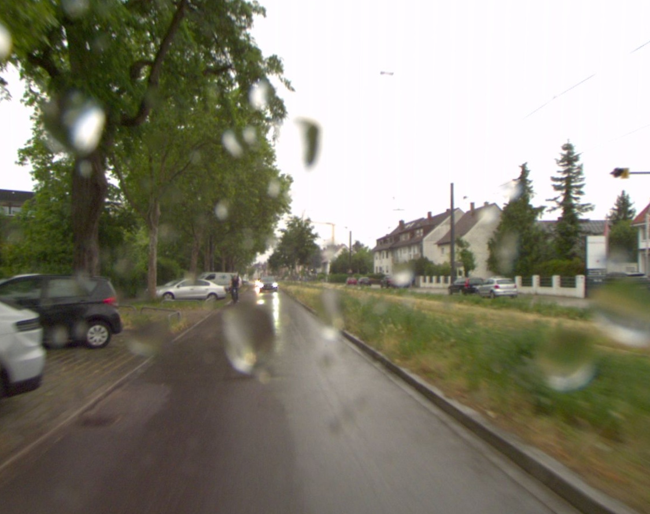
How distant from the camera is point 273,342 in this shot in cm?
1313

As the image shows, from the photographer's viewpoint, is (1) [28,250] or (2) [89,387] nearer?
(2) [89,387]

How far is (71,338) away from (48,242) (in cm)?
1714

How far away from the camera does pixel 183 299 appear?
94.0 ft

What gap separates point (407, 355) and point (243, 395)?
10.8ft

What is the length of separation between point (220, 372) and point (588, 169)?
132 ft

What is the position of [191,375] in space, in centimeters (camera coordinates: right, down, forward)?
(-239, 207, 886)

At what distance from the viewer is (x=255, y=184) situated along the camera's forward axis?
1421 inches

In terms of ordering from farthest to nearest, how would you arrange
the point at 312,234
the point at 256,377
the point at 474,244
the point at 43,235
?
the point at 474,244
the point at 312,234
the point at 43,235
the point at 256,377

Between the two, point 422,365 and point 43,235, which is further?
point 43,235

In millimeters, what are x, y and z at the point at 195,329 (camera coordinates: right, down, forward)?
(-4280, 2323, 16403)

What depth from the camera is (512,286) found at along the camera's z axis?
3751cm

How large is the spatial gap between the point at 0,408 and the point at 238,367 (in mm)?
4799

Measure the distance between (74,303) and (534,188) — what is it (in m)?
43.3

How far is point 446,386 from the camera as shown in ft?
23.8

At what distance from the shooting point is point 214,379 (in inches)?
335

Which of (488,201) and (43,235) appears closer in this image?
(43,235)

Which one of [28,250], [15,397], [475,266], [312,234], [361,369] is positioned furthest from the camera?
[475,266]

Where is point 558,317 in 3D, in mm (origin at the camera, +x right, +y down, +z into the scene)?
(8251, 2237, 20178)

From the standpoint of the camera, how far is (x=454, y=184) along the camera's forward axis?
57799 millimetres

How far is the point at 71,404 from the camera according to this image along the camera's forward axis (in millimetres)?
6690

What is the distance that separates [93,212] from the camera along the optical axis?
13318mm

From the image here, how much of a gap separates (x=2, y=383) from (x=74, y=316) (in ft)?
18.1
